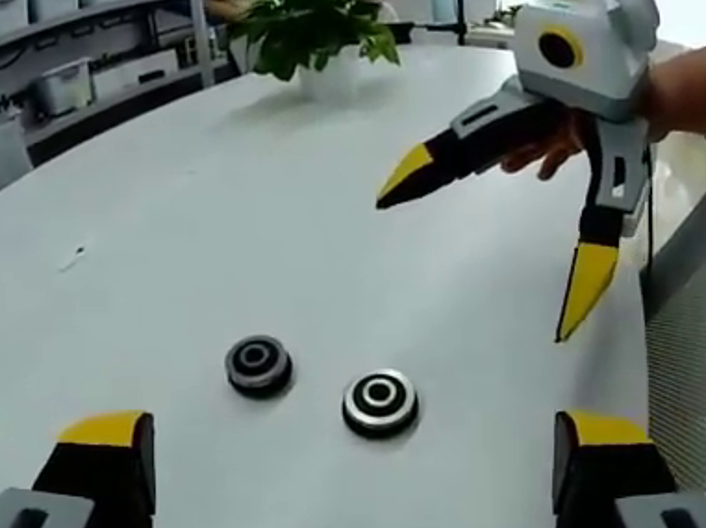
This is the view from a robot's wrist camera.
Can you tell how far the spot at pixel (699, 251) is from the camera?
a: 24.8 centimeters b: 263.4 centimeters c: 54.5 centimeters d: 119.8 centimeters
a
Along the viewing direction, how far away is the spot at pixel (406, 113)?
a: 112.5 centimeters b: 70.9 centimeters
b
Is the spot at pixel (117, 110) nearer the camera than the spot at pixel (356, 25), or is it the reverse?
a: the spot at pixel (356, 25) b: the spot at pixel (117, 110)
a
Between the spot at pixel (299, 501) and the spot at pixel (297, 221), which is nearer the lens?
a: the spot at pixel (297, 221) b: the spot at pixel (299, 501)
b
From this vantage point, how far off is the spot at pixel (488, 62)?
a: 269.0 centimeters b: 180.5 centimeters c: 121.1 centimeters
c
